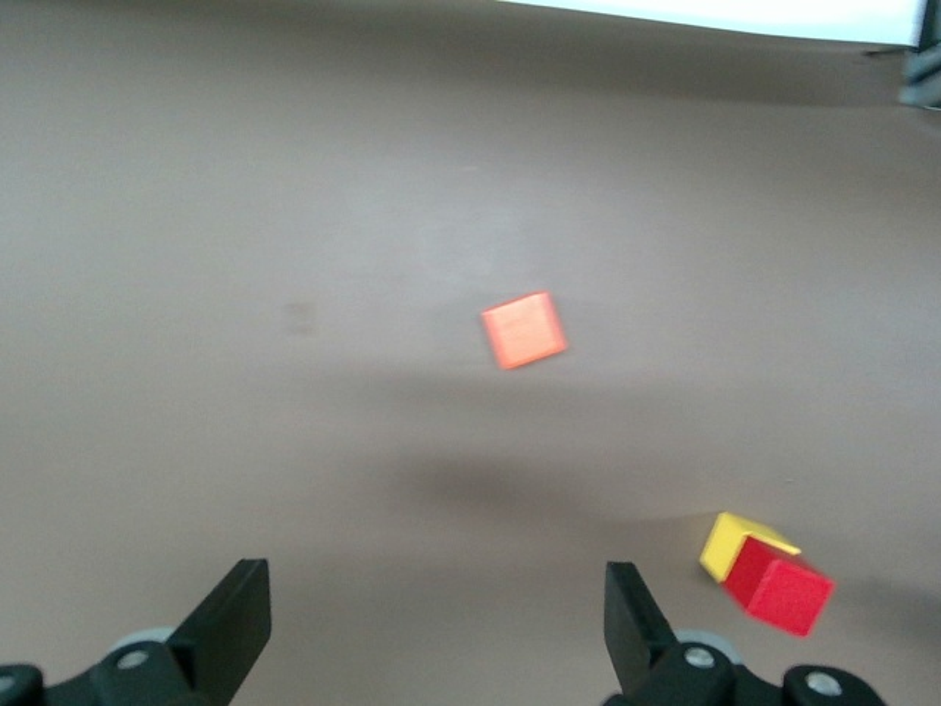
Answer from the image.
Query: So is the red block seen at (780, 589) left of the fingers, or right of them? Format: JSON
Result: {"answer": "right"}
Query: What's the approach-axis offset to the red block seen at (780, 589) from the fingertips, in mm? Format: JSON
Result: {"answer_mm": 244}
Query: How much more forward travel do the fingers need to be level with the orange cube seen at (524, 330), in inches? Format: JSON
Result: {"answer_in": 11.4}
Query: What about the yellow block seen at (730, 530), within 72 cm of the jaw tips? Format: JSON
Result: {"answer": true}
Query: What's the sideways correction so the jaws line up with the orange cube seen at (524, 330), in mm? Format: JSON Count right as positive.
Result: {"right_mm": 48}
